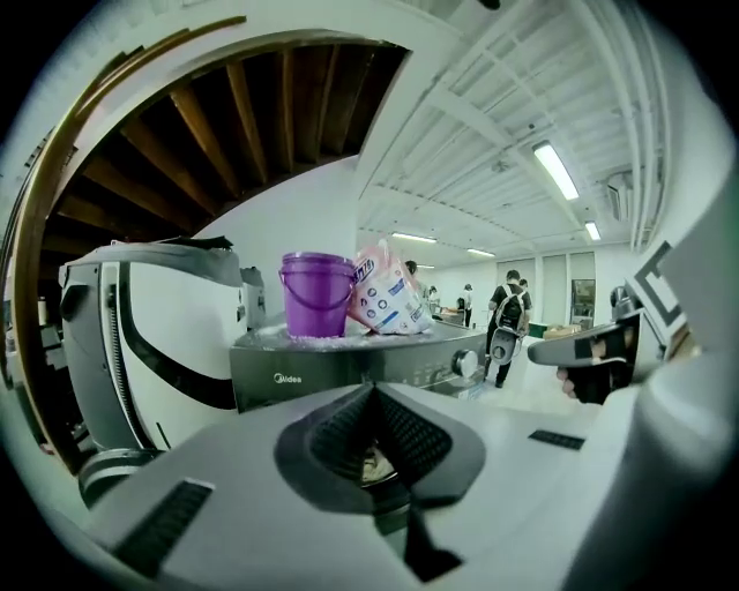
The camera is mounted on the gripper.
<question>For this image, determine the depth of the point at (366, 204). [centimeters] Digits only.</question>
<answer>287.6</answer>
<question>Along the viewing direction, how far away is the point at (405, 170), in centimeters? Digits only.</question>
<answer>193.6</answer>
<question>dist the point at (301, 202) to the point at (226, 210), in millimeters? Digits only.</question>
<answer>702</answer>
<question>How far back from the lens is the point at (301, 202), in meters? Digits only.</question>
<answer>1.478</answer>
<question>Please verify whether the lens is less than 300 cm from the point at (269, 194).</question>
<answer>yes</answer>
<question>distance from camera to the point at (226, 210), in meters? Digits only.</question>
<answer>1.208</answer>
